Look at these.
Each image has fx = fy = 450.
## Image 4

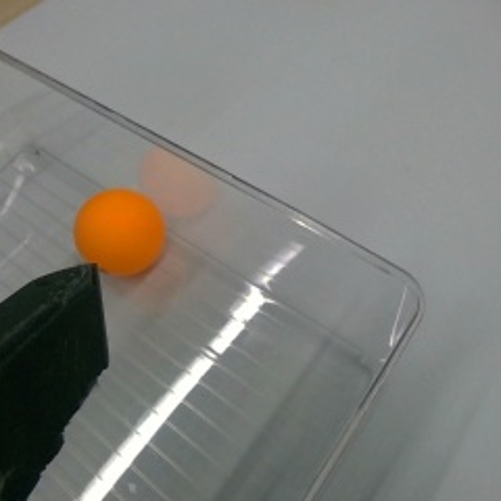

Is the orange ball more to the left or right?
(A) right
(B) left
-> B
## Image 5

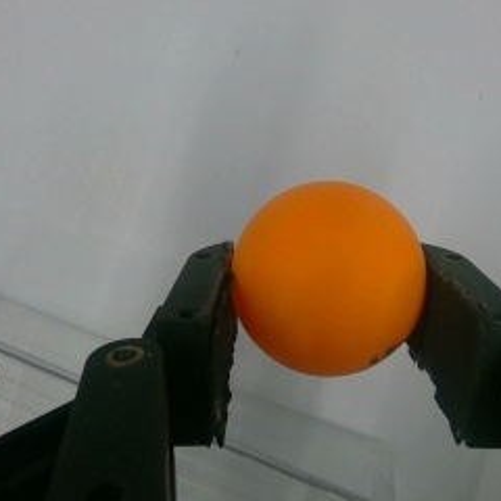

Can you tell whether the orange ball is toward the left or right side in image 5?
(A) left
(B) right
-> B
